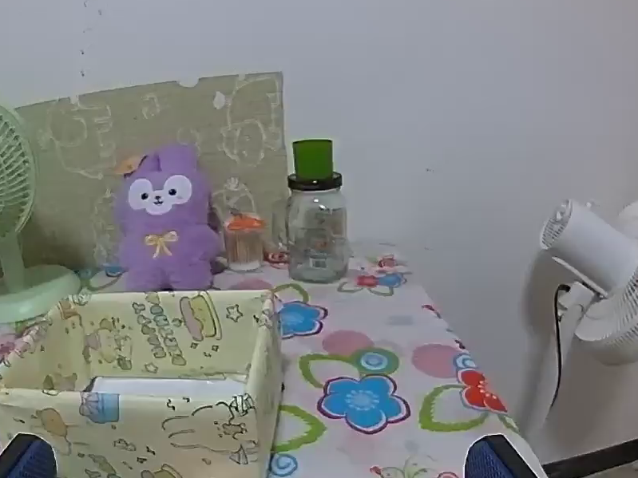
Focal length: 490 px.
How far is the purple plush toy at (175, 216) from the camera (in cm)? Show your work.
Real span ≈ 13.1 cm
Opposite edges: (117, 222), (209, 214)
Apparent span = sqrt((209 - 117)^2 + (222 - 214)^2) = 92 px
Depth = focal length * real span / apparent span = 490 * 13.1 / 92 = 69.8 cm
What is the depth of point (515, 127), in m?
0.709
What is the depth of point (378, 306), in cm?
58.4
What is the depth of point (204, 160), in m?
0.729
